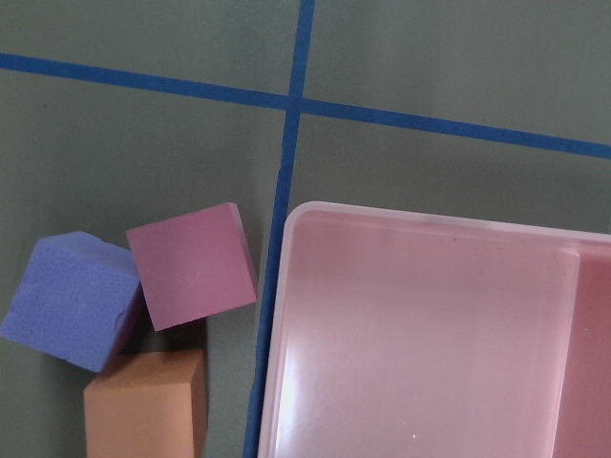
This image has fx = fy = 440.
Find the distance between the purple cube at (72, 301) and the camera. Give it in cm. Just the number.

24.6

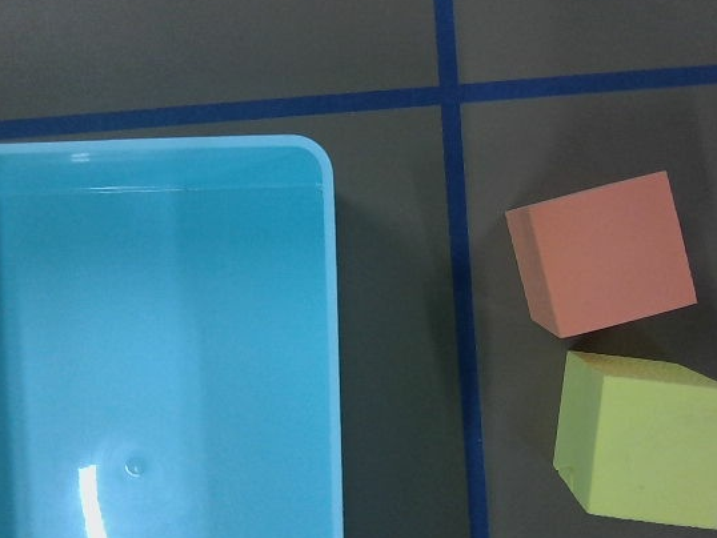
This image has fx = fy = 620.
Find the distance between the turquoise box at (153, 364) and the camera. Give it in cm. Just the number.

34.1

